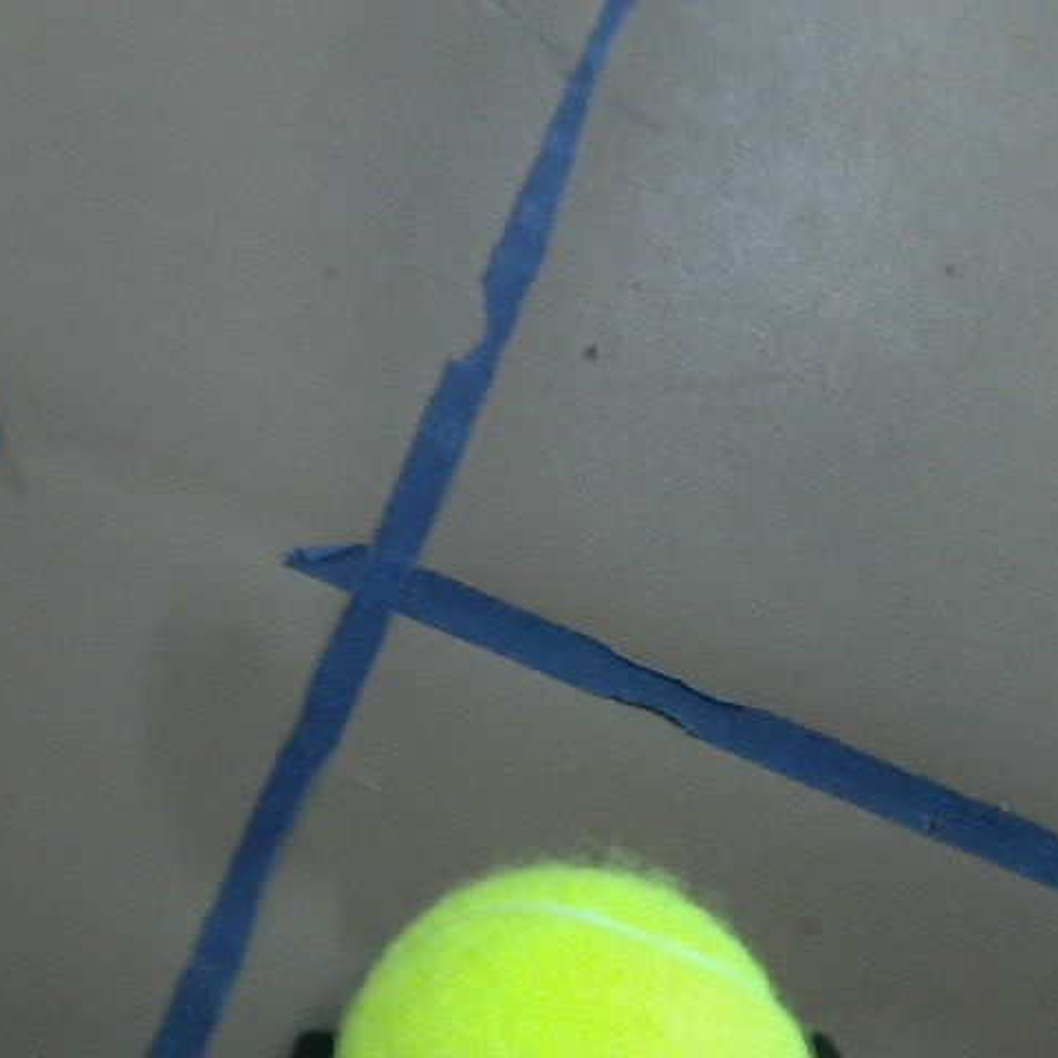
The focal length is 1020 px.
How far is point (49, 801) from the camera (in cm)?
19.6
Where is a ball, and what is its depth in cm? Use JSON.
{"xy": [549, 959], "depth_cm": 15.4}
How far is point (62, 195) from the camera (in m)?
0.21
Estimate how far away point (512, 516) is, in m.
0.20
